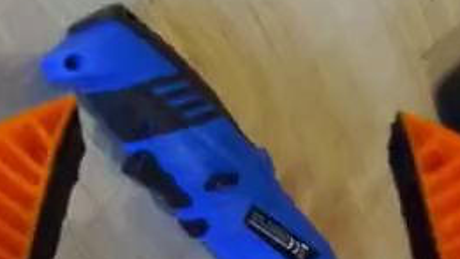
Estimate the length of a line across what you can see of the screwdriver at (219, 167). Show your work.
Real size ≈ 4.7 cm
Opposite edges: (170, 211), (249, 142)
Size in the image = √((249 - 170)² + (211 - 142)²) = 105 px
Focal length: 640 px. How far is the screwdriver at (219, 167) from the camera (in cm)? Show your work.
Distance = focal length × real size / size in the image = 640 × 4.7 / 105 = 28.6 cm
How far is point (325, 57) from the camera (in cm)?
36.7
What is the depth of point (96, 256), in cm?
29.0
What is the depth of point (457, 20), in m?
0.441
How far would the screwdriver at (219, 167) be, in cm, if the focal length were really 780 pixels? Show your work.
Distance = focal length × real size / size in the image = 780 × 4.7 / 105 = 34.9 cm
